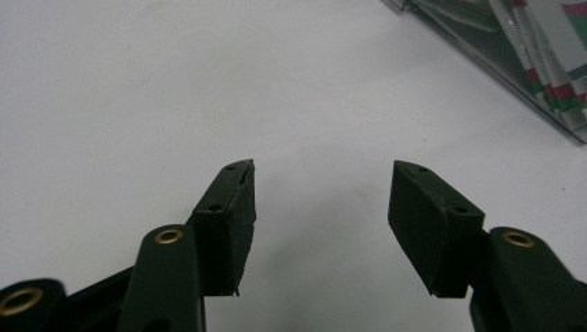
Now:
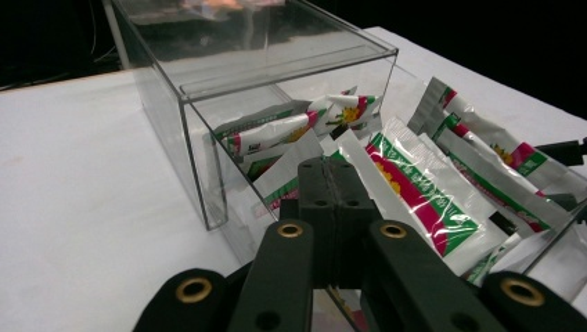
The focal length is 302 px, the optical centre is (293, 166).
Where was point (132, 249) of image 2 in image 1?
[329, 25]
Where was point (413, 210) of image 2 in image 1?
out of view
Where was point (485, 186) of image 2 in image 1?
out of view
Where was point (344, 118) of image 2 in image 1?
out of view
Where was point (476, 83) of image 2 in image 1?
out of view
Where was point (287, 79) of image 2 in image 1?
out of view
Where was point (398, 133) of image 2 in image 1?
out of view
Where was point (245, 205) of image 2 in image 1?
out of view
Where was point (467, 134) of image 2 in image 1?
out of view
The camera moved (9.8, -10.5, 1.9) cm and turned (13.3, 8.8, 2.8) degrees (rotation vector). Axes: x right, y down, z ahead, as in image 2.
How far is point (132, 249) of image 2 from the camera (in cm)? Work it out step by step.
Match in image 1: (329, 25)
Lens distortion: small
Corrected for the turn = (329, 25) rotated by (-13.3, -8.8, -2.8) degrees = (277, 103)
Parallax in y = 103 − 249 = -146 px
Pixels from centre = 103 − 166 = -63 px
Depth = (focal length × move down − pixels from centre × move ahead) ÷ parallax = (302 × (-10.5) − (-63) × 1.9) ÷ (-146) = (-3171 − (-119.7)) ÷ (-146) = -3051.3 ÷ (-146) = 20.9 cm
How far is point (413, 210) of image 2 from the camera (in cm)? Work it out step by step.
Match in image 1: out of view, so can't triangulate
Estimated depth ≈ 13.2 cm
